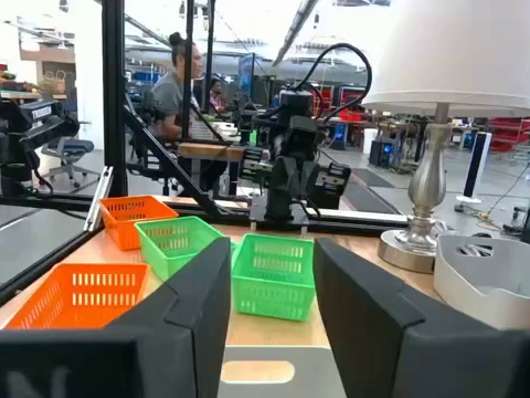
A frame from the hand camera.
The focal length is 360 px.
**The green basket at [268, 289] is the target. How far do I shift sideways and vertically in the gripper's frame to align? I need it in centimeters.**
2.0 cm to the right, then 19.8 cm down.

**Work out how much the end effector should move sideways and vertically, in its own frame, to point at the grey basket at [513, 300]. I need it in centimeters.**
28.9 cm to the right, then 18.7 cm down.

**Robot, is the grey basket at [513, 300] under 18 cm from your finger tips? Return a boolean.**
False

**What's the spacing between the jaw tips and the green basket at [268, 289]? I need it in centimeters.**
Around 33.6 cm.

